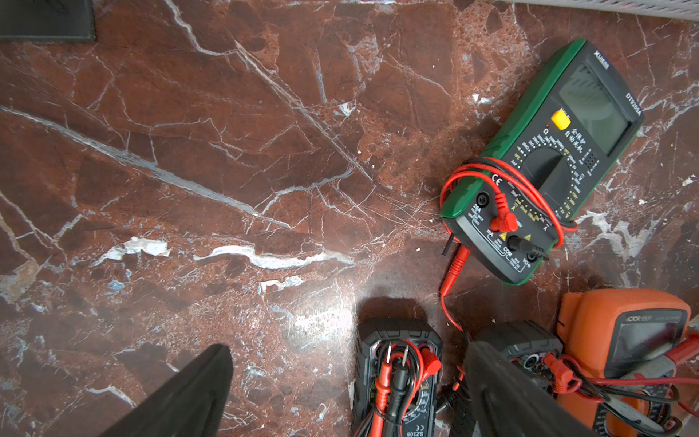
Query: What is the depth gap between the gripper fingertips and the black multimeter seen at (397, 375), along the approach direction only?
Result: About 39 millimetres.
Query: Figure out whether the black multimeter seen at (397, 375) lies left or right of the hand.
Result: Right.
